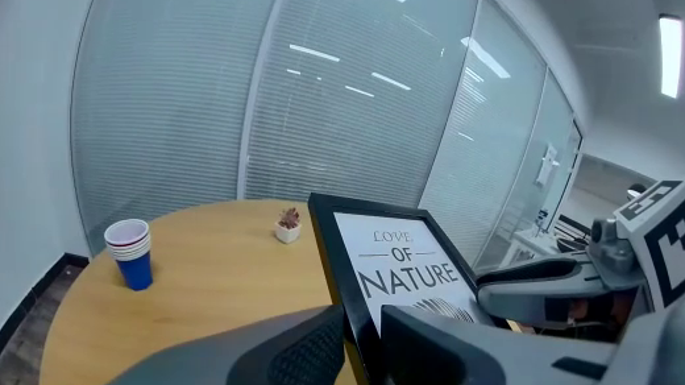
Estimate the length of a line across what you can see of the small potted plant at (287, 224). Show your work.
True span ≈ 9.0 cm
Edges: (287, 208), (287, 243)
Apparent span = 243 - 208 = 35 px
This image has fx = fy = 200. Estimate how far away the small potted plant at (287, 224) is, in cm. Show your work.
Depth = focal length * true span / apparent span = 200 * 9.0 / 35 = 51.4 cm
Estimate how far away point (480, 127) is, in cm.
132.0
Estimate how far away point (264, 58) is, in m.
0.72
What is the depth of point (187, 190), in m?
0.82
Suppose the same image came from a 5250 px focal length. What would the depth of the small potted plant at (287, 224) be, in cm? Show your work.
Depth = focal length * true span / apparent span = 5250 * 9.0 / 35 = 1350.0 cm
